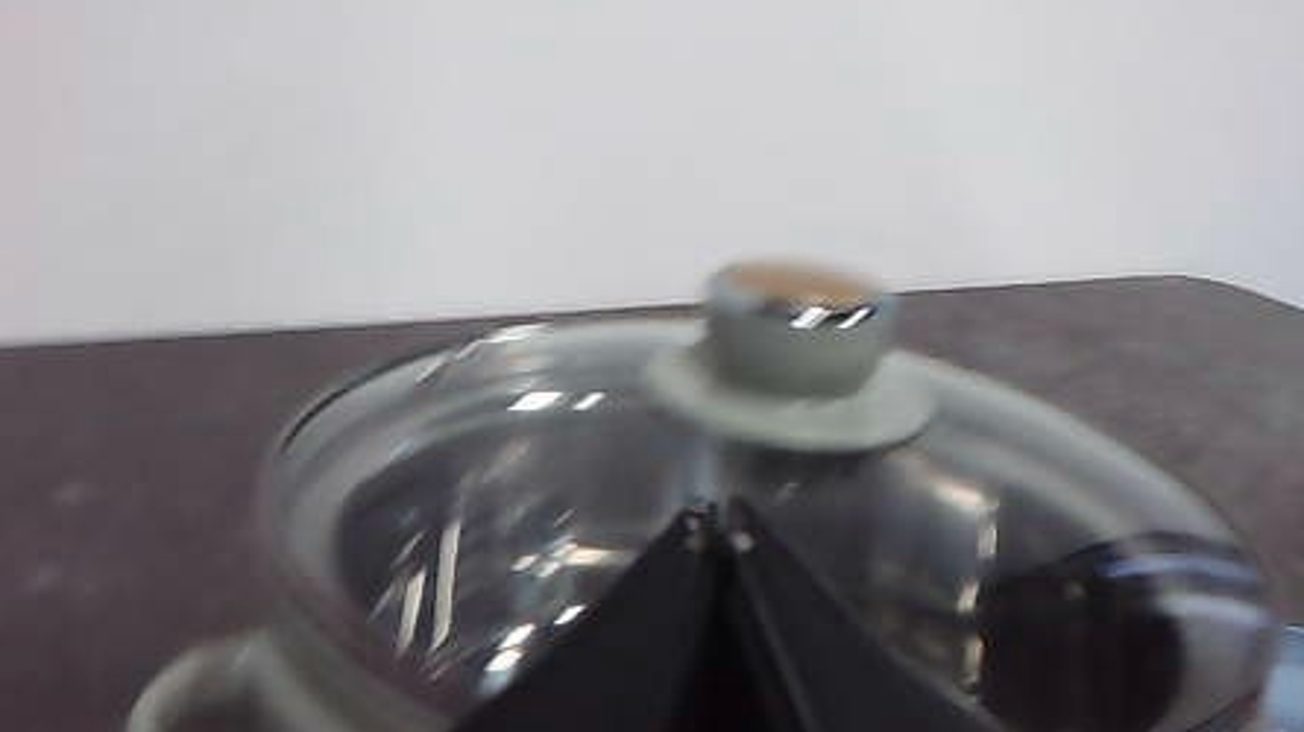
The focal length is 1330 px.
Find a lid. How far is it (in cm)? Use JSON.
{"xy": [455, 505], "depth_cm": 36.9}
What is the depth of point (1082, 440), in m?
0.401
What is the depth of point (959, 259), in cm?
109.3
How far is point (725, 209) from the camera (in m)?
0.958
